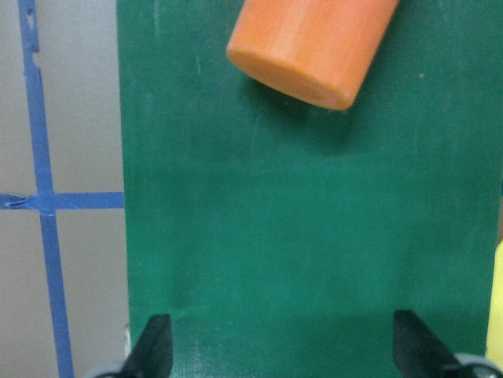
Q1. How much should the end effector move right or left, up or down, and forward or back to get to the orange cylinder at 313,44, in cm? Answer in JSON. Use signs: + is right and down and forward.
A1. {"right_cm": 0.7, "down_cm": -10.7, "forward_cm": -3.5}

